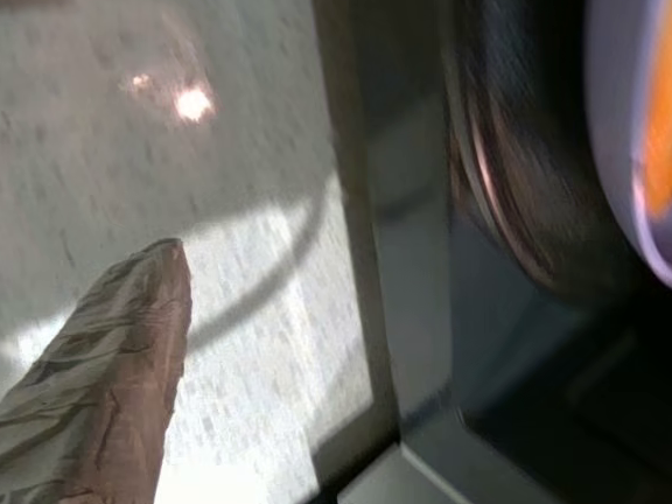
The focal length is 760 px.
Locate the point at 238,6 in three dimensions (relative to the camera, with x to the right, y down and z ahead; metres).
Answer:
(-0.022, -0.055, 0.179)

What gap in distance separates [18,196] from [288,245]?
0.079 meters

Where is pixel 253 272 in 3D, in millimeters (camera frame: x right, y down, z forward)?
(-23, 6, 221)

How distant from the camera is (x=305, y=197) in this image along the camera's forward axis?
0.219 meters

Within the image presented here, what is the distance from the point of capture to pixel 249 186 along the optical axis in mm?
205

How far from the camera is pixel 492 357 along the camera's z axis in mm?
215

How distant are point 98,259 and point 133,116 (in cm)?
3.6

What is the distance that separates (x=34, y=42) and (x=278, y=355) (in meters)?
0.122

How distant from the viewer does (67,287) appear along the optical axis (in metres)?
0.185

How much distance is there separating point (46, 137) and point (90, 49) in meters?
0.021

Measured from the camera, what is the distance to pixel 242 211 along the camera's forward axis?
208 mm

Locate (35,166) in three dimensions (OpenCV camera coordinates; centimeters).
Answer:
(-6.4, -1.8, 16.7)

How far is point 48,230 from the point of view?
6.91 inches

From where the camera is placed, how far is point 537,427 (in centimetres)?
22.1

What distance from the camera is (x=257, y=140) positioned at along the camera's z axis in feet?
0.656

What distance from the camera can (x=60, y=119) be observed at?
167mm

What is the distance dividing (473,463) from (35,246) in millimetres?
138
